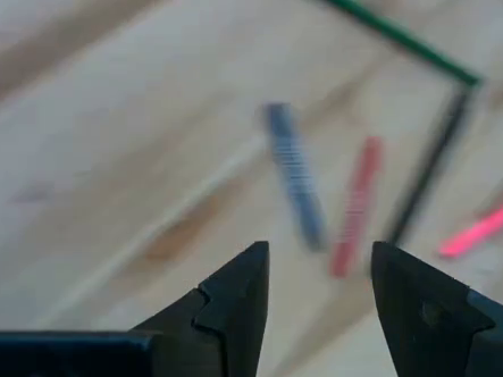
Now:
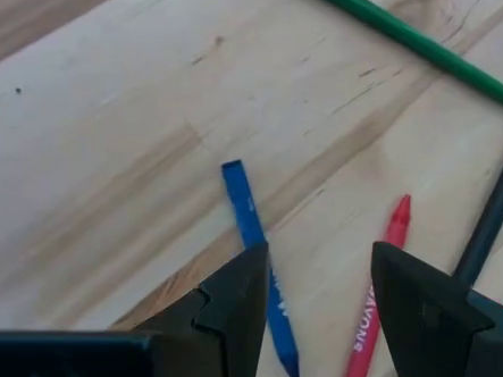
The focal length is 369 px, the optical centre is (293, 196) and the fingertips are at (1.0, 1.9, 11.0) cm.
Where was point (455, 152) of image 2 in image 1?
[411, 106]
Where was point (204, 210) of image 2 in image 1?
[243, 139]
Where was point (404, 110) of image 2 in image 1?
[373, 75]
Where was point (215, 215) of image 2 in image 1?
[250, 142]
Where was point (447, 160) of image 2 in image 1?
[405, 111]
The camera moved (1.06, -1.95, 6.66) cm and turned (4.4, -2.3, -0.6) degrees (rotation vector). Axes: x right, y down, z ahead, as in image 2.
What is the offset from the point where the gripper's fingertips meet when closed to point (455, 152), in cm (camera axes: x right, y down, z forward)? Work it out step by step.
In image 1: (411, 106)
Lens distortion: small
Without the rotation = (411, 106) rotated by (-4.4, 2.3, 0.6) degrees = (426, 136)
Shift in x = 426 − 455 = -29 px
Pixels from centre = 426 − 293 = 133 px
Depth = (focal length × move right − pixels from centre × move ahead) / shift = (369 × 1.06 − 133 × 6.66) / (-29) = (391.14 − 885.78) / (-29) = -494.64 / (-29) = 17.1 cm
Right of the camera = (x − centre x) × depth / focal length = (455 − 293) × 17.1 / 369 = 7.5 cm
Down from the camera = (y − centre y) × depth / focal length = (152 − 196) × 17.1 / 369 = -2.0 cm
Offset = (right, down, depth) − fingertips = (7.5, -2.0, 17.1) − (1.0, 1.9, 11.0) = (6.5, -3.9, 6.1) cm
If I closed now, would that point be between the fingertips? no
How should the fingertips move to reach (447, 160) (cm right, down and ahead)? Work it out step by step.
In image 1: (405, 111)
Lens distortion: small
Without the rotation = (405, 111) rotated by (-4.4, 2.3, 0.6) degrees = (420, 141)
Shift in x = 420 − 447 = -27 px
Pixels from centre = 420 − 293 = 127 px
Depth = (focal length × move right − pixels from centre × move ahead) / shift = (369 × 1.06 − 127 × 6.66) / (-27) = (391.14 − 845.82) / (-27) = -454.68 / (-27) = 16.8 cm
Right of the camera = (x − centre x) × depth / focal length = (447 − 293) × 16.8 / 369 = 7.0 cm
Down from the camera = (y − centre y) × depth / focal length = (160 − 196) × 16.8 / 369 = -1.6 cm
Offset = (right, down, depth) − fingertips = (7.0, -1.6, 16.8) − (1.0, 1.9, 11.0) = (6.0, -3.5, 5.8) cm
If I closed now, would that point be between the fingertips? no
